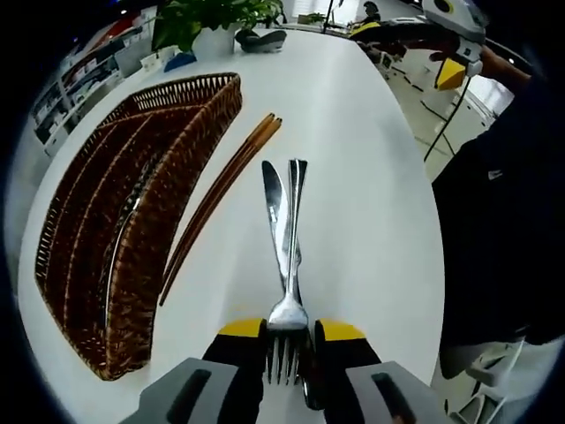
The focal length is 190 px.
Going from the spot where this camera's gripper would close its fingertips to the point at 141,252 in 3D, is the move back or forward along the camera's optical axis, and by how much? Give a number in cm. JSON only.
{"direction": "back", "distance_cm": 2.3}

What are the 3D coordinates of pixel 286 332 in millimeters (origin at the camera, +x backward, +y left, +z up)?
(-120, 4, -76)

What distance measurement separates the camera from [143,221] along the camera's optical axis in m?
0.10

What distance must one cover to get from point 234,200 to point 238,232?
3.3cm

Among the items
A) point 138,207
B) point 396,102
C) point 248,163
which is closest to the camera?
point 138,207

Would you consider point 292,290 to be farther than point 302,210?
No

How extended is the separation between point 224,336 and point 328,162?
0.19 m

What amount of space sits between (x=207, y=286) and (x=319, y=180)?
147mm

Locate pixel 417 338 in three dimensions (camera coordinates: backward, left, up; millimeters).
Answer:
(-127, -121, -108)

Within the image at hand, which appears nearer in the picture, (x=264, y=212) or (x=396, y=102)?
(x=264, y=212)

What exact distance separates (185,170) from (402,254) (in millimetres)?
224

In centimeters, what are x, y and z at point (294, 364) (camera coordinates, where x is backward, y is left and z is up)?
(-11.1, -0.2, -10.1)

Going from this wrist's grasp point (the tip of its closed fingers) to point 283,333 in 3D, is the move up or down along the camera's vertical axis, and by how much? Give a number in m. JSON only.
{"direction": "down", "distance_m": 0.026}

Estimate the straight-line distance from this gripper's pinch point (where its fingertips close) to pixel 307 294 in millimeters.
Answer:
22

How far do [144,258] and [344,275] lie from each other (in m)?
0.16

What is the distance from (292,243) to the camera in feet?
0.52

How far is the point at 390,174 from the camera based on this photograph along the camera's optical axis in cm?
20.8

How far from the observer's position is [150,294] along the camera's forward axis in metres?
0.11

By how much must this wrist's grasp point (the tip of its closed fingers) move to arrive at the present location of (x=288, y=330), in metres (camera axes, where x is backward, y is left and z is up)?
(0.004, 0.000, -0.024)

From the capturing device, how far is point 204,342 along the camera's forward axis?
115 mm

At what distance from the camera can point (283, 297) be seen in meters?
0.14

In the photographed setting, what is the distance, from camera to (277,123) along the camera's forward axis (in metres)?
0.22

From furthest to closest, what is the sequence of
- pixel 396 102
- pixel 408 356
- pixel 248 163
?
pixel 396 102
pixel 248 163
pixel 408 356

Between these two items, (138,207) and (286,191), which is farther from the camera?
(286,191)

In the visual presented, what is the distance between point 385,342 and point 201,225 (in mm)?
194

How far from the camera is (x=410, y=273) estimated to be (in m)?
0.15

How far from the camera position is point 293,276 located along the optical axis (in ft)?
0.47
